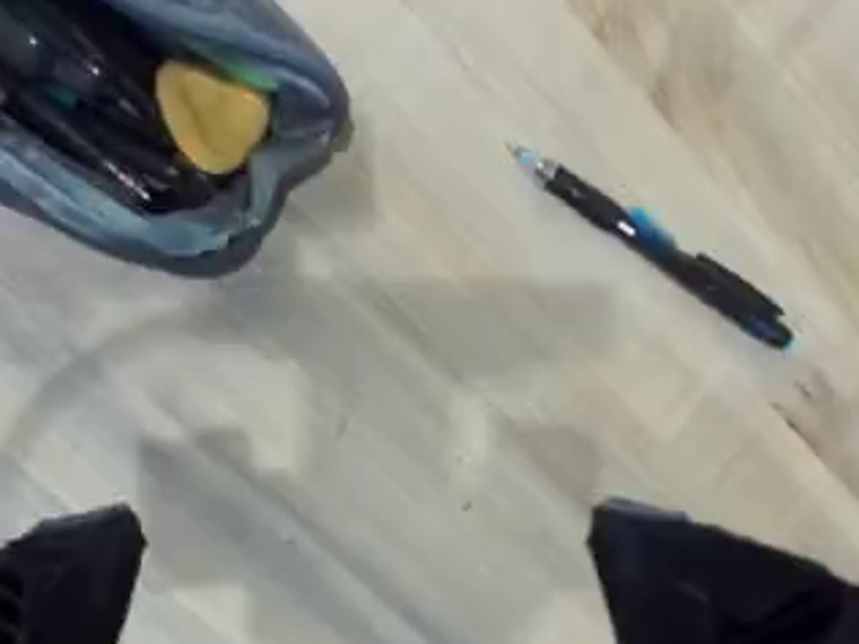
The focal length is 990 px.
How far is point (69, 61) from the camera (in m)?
0.344
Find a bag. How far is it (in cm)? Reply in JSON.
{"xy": [194, 243], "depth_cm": 33.2}
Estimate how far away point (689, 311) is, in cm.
42.3
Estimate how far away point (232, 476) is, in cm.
41.2
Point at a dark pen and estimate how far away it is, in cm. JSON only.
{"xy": [702, 275], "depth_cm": 41.4}
